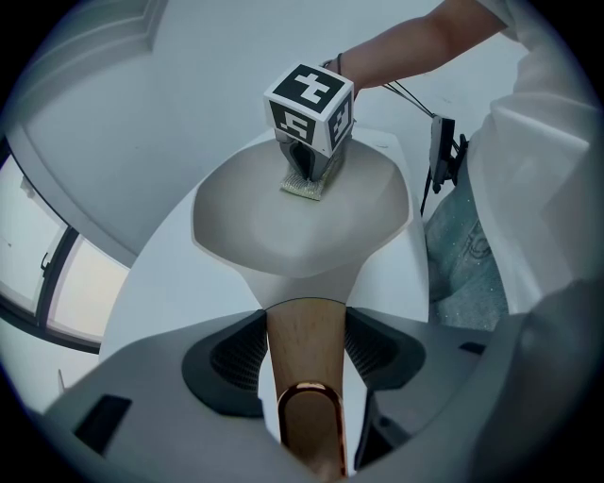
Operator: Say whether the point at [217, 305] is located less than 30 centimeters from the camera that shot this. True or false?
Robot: True
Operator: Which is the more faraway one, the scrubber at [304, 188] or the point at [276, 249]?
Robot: The scrubber at [304, 188]
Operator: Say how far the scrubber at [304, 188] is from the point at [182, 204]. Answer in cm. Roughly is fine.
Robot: Approximately 38 centimeters
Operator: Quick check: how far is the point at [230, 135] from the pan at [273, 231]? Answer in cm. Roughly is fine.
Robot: Approximately 94 centimeters
